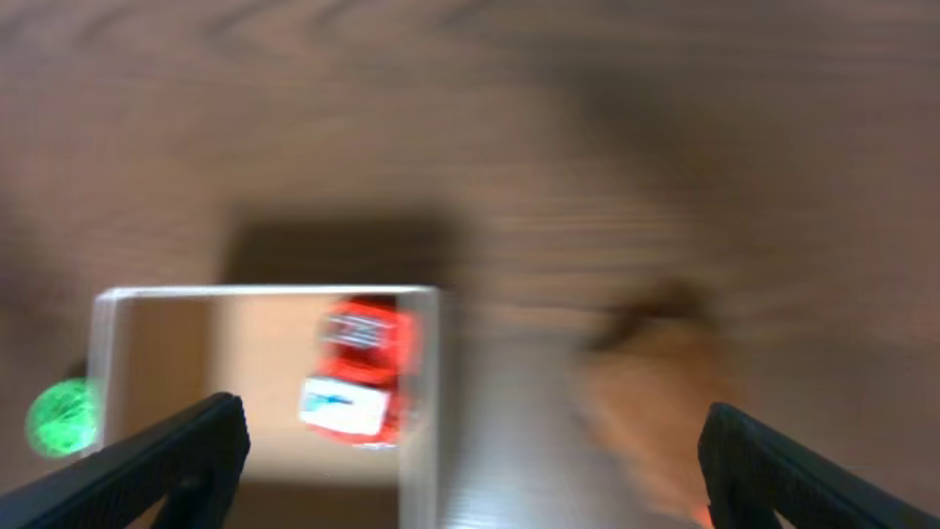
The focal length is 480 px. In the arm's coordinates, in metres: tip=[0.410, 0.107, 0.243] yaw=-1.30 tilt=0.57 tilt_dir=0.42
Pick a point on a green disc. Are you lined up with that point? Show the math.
Green disc: pixel (63, 410)
Spot straight below the gripper: (499, 356)
Error right in the picture ≈ -0.314 m
Error up in the picture ≈ -0.044 m
Picture right, in the arm's axes = (cos(yaw), sin(yaw)) = (cos(-1.30), sin(-1.30)) = (0.267, -0.964)
Picture up, in the arm's axes = (-sin(yaw), cos(yaw)) = (0.964, 0.267)
Move = error right · picture right + error up · picture up = -0.314 · (0.267, -0.964) + (-0.044) · (0.964, 0.267) = (-0.126, 0.291) m
New position = tip + move = (0.410, 0.107) + (-0.126, 0.291) = (0.284, 0.398) m
Distance to move = √((-0.126)² + 0.291²) = 0.317 m
Lined up (within 0.02 m)? 0.317 ≥ 0.02, so no
